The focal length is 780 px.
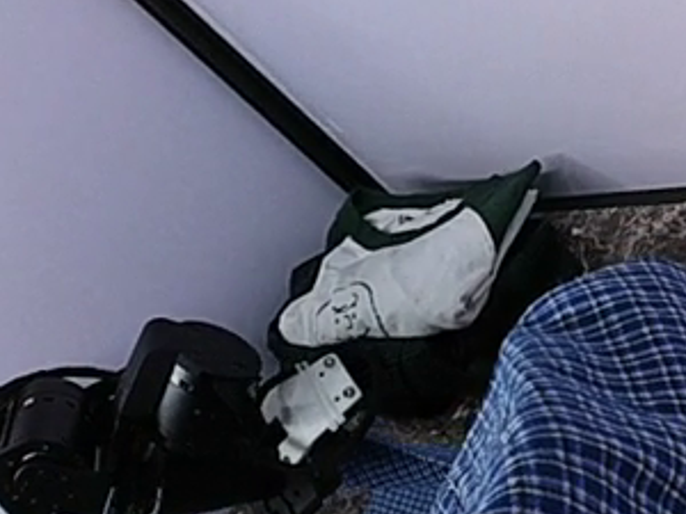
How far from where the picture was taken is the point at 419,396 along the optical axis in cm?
71.3

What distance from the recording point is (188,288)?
925 millimetres

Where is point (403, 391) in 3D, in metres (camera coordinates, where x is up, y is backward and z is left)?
(-0.125, -0.718, -0.056)

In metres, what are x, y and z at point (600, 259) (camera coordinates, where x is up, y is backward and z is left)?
(-0.001, -0.695, -0.237)

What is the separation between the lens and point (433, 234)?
2.419ft

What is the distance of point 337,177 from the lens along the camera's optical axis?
3.376 ft

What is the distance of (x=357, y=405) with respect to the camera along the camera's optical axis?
0.495 metres

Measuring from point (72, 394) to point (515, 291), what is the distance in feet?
1.352

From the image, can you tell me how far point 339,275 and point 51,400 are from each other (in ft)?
1.369

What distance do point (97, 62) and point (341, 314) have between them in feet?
1.374

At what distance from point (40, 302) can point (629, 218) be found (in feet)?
2.046

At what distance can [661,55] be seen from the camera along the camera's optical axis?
1.882 ft

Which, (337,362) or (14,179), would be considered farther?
(14,179)

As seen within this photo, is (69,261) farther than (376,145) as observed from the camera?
No

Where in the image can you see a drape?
(661, 506)

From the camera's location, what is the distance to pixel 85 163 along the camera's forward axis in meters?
0.860

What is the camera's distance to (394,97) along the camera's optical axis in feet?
2.765

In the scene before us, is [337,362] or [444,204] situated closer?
[337,362]
